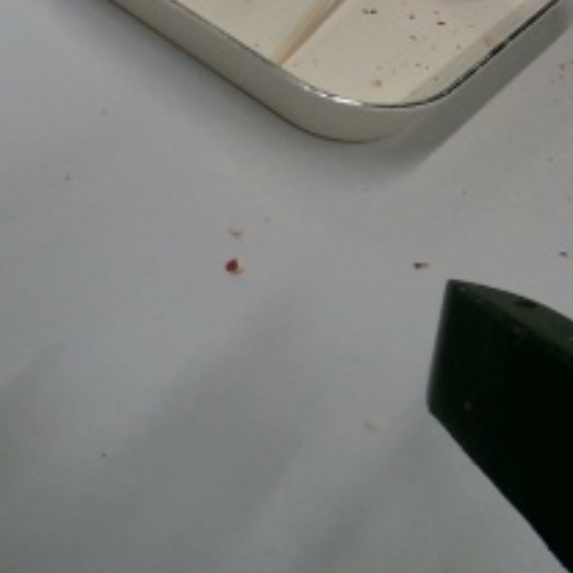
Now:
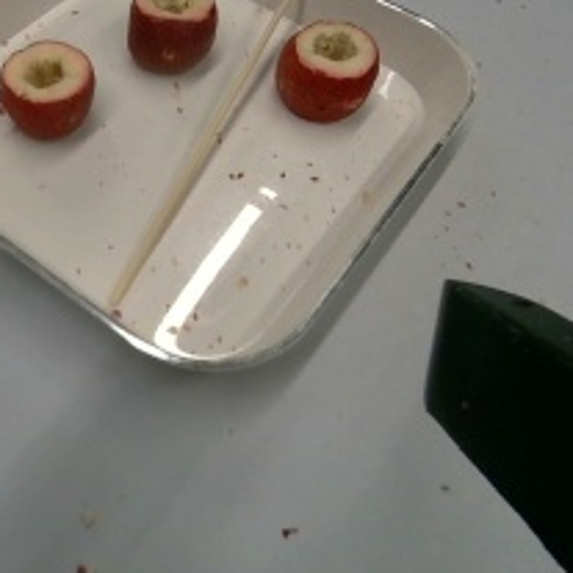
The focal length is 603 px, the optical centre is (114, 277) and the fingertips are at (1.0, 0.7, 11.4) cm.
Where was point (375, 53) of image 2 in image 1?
out of view
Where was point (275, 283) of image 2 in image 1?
[406, 88]
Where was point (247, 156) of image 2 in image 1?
[380, 0]
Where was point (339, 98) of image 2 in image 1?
out of view
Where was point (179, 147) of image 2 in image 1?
out of view
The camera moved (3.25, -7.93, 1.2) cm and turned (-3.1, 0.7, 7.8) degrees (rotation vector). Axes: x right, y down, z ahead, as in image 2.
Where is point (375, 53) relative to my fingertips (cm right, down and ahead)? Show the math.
Same point in image 1: out of view, so can't triangulate
Depth ≈ 18.2 cm
Right of the camera = (x - centre x) × depth / focal length = (375 - 114) × 18.2 / 603 = 7.9 cm
Down from the camera = (y - centre y) × depth / focal length = (53 - 277) × 18.2 / 603 = -6.8 cm
Offset = (right, down, depth) - fingertips = (7.9, -6.8, 18.2) - (1.0, 0.7, 11.4) = (6.9, -7.5, 6.8) cm
Would the fingertips close on that exact spot? no
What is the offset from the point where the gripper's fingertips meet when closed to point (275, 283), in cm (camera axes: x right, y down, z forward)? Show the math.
Same point in image 1: (406, 88)
Lens distortion: small
Corrected for the turn = (406, 88) rotated by (3.1, -0.7, -7.8) degrees = (372, 14)
Parallax in y = 14 - 283 = -269 px
Pixels from centre = 14 - 277 = -263 px
Depth = (focal length × move down - pixels from centre × move ahead) / parallax = (603 × (-7.93) - (-263) × 1.2) / (-269) = (-4781.79 - (-315.6)) / (-269) = -4466.19 / (-269) = 16.6 cm
Right of the camera = (x - centre x) × depth / focal length = (275 - 114) × 16.6 / 603 = 4.4 cm
Down from the camera = (y - centre y) × depth / focal length = (283 - 277) × 16.6 / 603 = 0.2 cm
Offset = (right, down, depth) - fingertips = (4.4, 0.2, 16.6) - (1.0, 0.7, 11.4) = (3.4, -0.5, 5.2) cm
Would the fingertips close on that exact spot? no
